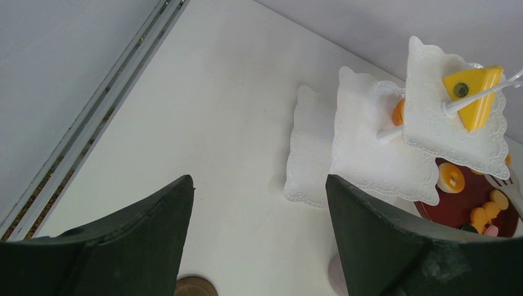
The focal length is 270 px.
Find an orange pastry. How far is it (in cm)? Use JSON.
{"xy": [396, 119], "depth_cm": 42.3}
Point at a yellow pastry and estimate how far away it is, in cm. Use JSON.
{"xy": [467, 82], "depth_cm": 30.9}
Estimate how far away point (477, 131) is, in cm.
32.3
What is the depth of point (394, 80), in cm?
66.6
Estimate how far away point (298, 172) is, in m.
0.51
